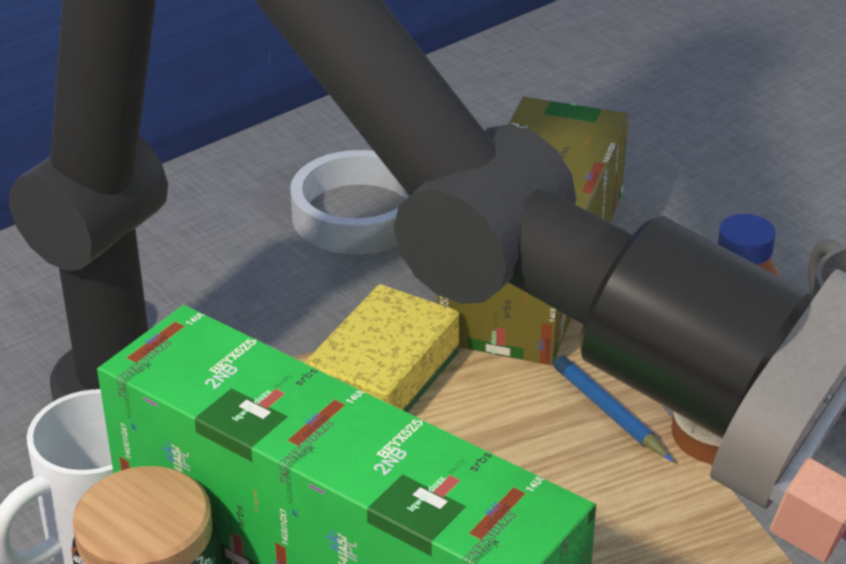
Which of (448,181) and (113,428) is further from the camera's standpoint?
(113,428)

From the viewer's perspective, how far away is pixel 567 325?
1104 mm

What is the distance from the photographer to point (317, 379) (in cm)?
80.7

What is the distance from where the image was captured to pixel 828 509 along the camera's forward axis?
679 mm

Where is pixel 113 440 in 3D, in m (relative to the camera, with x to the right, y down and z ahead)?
(-0.150, 0.077, 0.839)

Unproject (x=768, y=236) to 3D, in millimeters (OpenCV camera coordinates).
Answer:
(185, -24, 932)

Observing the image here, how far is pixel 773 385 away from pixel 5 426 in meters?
0.52

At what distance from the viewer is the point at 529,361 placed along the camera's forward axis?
3.541 ft

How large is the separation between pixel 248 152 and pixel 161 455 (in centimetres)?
48.5

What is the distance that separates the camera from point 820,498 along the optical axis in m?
0.68

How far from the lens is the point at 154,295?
1.14 meters

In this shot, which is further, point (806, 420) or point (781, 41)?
point (781, 41)

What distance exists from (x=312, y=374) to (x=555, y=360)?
289 mm

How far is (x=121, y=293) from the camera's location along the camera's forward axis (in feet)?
3.17

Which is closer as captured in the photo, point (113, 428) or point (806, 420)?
point (806, 420)

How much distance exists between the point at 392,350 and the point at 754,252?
23.0 cm

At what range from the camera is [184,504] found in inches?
31.05

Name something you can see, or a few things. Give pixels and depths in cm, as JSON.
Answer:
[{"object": "pen", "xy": [609, 405], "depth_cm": 103.2}, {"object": "sponge", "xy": [391, 346], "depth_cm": 103.8}]
